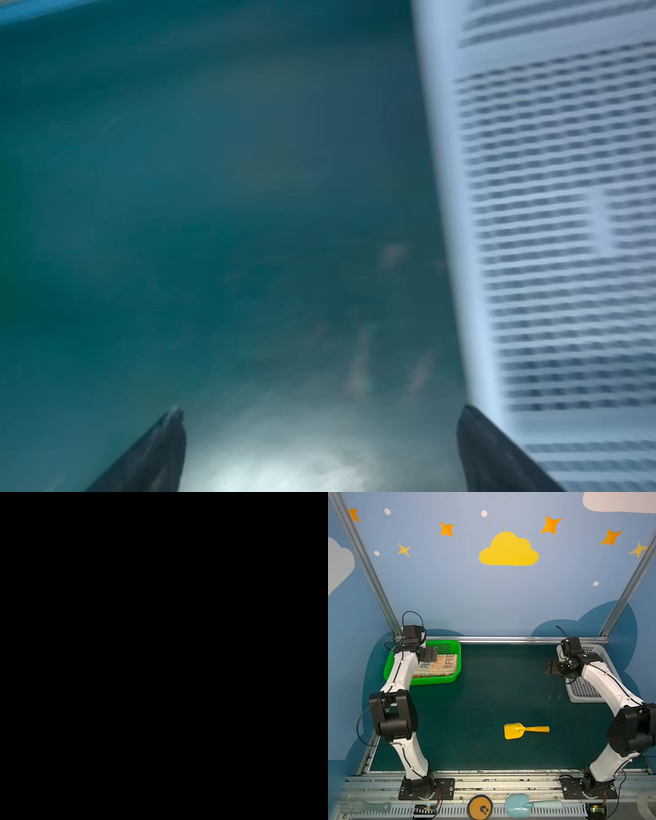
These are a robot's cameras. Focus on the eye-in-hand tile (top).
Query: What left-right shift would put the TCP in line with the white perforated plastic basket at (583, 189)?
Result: 21.2 centimetres to the right.
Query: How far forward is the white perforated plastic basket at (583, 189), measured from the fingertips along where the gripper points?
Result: ~16.9 centimetres.
